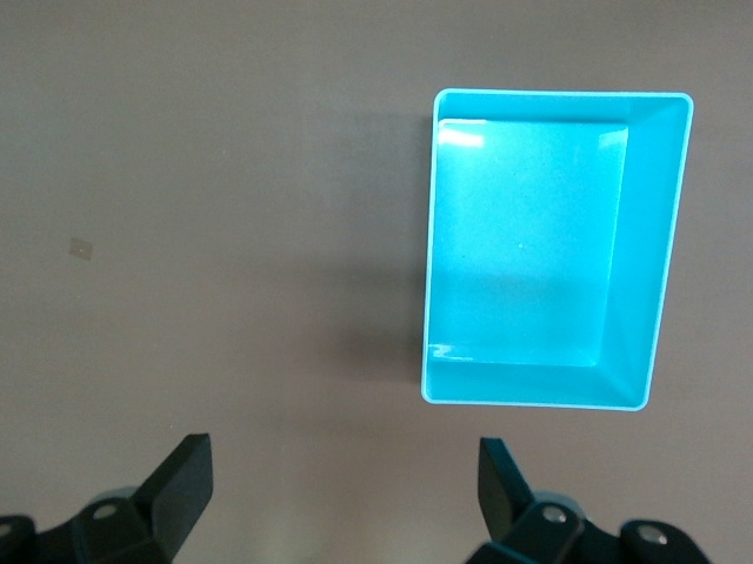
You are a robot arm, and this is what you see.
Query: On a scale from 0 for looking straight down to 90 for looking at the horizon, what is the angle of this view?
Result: approx. 11°
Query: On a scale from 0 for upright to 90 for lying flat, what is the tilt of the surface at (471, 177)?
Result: approx. 90°
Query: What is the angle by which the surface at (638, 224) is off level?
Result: approx. 87°
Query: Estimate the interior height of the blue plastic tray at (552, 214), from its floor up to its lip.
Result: approx. 10.0cm
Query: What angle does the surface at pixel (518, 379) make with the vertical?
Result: approx. 2°
